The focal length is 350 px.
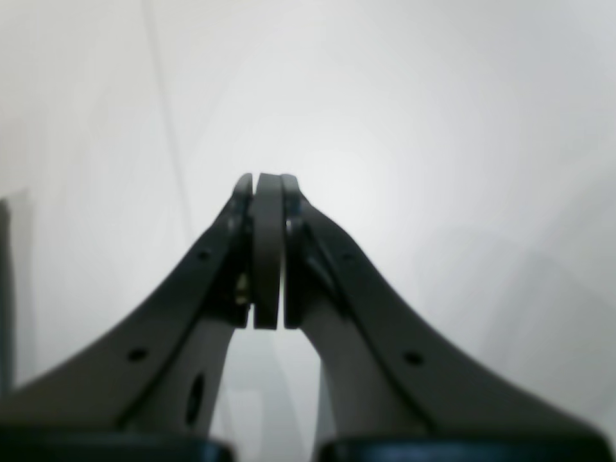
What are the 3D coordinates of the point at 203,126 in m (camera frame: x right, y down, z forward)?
(-0.063, -0.063, 0.206)

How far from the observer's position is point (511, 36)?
0.170 metres

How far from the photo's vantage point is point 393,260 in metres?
0.166

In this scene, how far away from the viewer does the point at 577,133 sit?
157 millimetres

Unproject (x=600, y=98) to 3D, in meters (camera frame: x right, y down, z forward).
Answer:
(0.120, -0.055, 0.157)

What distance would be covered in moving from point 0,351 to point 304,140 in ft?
0.808

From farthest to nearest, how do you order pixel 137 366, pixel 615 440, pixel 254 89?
pixel 254 89
pixel 615 440
pixel 137 366

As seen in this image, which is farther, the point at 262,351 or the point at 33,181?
the point at 33,181

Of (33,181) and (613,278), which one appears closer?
(613,278)

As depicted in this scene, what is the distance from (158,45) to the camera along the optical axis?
0.225 meters

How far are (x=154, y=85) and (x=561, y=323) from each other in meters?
0.250

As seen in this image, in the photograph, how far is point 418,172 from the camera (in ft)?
0.557

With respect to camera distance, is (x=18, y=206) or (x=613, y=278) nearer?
(x=613, y=278)

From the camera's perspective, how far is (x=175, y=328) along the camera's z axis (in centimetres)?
6.1

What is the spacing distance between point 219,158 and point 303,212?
11.8 centimetres

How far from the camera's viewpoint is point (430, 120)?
0.172 m

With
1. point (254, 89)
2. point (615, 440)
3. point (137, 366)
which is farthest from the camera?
point (254, 89)

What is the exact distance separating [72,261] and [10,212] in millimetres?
77

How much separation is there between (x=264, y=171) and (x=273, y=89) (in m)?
0.048

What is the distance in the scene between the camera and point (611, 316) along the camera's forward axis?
0.144 m

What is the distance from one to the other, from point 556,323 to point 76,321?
0.250 m

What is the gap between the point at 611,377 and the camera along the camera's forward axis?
5.54 inches

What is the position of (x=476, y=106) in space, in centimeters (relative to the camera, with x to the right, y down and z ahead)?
(7.6, -5.7, 16.8)
